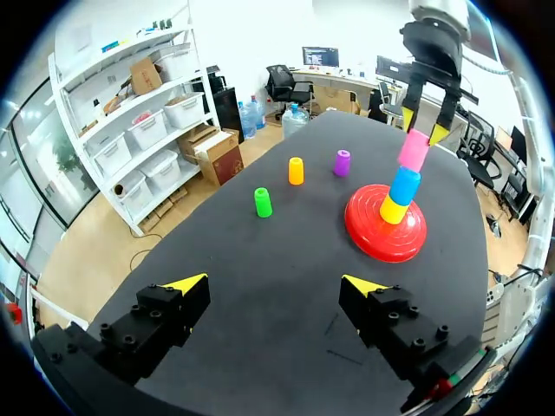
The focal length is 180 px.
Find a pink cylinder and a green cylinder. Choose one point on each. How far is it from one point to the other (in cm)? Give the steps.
Pink cylinder: at (414, 149), depth ≈ 19.8 cm
Green cylinder: at (263, 203), depth ≈ 32.0 cm
Offset in the image plane ≈ 23.2 cm
Depth offset = 32.0 − 19.8 = 12.2 cm
Straight-line distance = √(offset in the image plane² + depth offset²) = √(23.2² + 12.2²) = 26.2 cm
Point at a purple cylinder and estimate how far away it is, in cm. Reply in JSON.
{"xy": [342, 168], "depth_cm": 40.7}
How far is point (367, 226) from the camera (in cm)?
28.8
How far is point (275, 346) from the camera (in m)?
0.195
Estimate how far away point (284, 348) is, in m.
0.192
